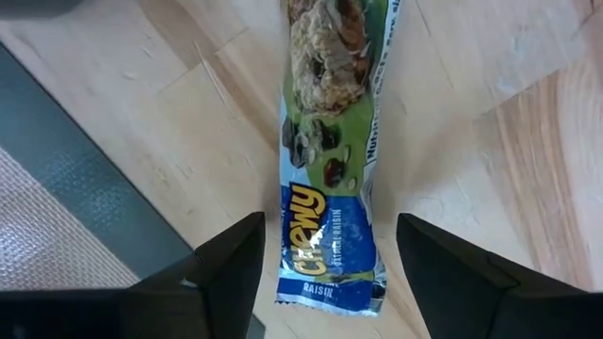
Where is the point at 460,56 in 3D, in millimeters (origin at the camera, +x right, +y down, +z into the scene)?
(50, -37, 96)

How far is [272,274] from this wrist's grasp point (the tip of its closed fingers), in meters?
0.03

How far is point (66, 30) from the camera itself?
0.290 ft

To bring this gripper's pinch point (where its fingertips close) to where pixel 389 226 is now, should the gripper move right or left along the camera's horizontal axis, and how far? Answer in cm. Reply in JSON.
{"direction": "right", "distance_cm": 2.2}

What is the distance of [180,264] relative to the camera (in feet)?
0.22

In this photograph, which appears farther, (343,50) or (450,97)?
(450,97)

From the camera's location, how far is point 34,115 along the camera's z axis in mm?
96

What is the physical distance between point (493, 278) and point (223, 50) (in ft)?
0.30

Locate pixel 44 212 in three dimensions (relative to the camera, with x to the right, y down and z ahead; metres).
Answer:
(-0.092, 0.014, 0.107)

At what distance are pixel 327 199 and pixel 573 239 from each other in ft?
0.36

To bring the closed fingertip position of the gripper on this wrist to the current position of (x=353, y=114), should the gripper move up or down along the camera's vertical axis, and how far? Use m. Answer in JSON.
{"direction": "up", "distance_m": 0.034}

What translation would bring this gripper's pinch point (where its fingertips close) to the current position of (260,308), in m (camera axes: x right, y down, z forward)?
(-0.028, 0.037, 0.015)

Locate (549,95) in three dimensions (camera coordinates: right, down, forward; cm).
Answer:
(8.3, -2.6, 10.2)

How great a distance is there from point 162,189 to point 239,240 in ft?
0.14

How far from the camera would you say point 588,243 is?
0.401 feet

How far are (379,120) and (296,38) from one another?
0.04 meters

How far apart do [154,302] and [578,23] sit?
0.14 m

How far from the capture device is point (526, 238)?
0.394 ft

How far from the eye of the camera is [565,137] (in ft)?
0.35

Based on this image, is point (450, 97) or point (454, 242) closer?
point (454, 242)

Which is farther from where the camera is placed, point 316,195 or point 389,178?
point 389,178

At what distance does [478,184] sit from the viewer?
0.364 ft

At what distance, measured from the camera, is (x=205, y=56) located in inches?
3.65

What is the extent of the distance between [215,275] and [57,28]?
0.09 m

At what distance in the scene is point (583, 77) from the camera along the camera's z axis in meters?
0.10
